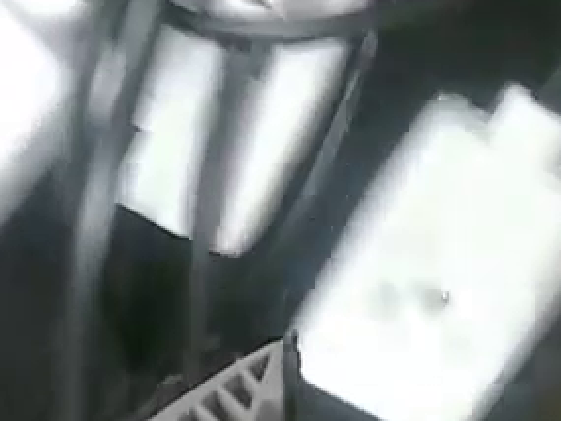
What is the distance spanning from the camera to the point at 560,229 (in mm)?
137

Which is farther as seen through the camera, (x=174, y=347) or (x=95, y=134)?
(x=174, y=347)

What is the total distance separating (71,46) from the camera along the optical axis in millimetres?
152

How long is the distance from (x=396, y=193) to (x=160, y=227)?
0.04 metres

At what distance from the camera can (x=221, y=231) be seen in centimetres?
15.2

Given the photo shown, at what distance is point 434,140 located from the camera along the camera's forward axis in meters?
0.14

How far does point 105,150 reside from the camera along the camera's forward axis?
0.15m

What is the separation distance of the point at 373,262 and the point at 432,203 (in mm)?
14

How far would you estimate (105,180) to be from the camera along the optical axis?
5.77 inches

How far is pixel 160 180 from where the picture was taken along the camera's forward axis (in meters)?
0.15

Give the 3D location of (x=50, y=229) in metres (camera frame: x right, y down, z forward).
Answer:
(-0.042, 0.004, 0.171)

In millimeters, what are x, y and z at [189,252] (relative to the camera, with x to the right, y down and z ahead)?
(-15, 7, 156)

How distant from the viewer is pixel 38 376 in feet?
0.58

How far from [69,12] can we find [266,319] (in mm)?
61

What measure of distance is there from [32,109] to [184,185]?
0.088 ft

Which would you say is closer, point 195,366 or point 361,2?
point 361,2

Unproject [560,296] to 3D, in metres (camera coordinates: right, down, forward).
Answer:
(0.048, 0.015, 0.148)

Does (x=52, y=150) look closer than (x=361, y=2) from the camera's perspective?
No

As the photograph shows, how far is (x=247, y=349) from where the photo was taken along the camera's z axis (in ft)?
0.54

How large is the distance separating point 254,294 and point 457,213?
1.64 inches

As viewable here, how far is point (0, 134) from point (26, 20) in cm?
1.9
